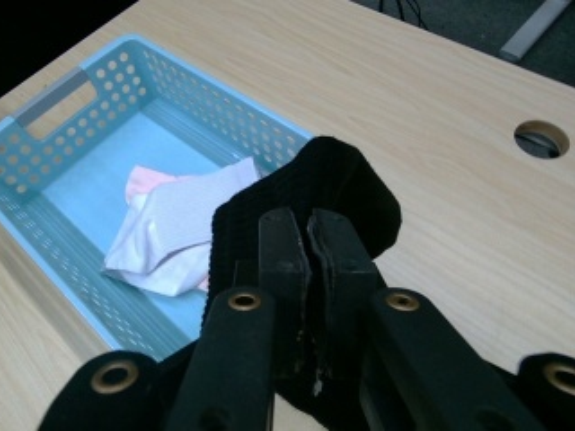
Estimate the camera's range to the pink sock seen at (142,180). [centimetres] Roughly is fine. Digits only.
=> 38
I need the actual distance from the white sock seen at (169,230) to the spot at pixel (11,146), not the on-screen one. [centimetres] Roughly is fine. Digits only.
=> 17
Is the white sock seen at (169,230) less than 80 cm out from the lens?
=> Yep.
